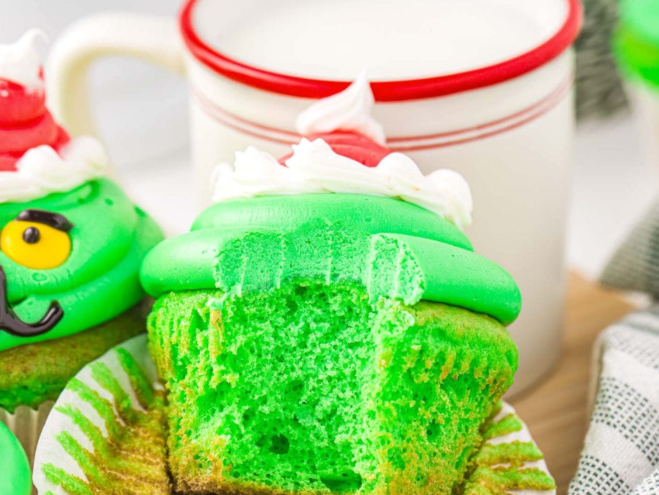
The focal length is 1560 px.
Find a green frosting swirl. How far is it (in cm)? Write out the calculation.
Pixel: (334, 251)
Edges: (154, 248), (509, 275)
Size in the image = √((509 − 154)² + (275 − 248)²) = 356 px
Physical size ≈ 6.5 cm
Depth = focal length × physical size / size in the image = 1560 × 6.5 / 356 = 28.5 cm
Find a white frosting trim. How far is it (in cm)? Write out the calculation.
Pixel: (343, 179)
Edges: (214, 169), (470, 194)
Size in the image = √((470 − 214)² + (194 − 169)²) = 257 px
Physical size ≈ 4.8 cm
Depth = focal length × physical size / size in the image = 1560 × 4.8 / 257 = 29.1 cm
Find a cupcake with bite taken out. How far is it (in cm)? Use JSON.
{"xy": [330, 327], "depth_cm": 29.1}
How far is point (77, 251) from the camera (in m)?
0.309
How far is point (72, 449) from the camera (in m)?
0.297
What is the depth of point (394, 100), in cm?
31.5
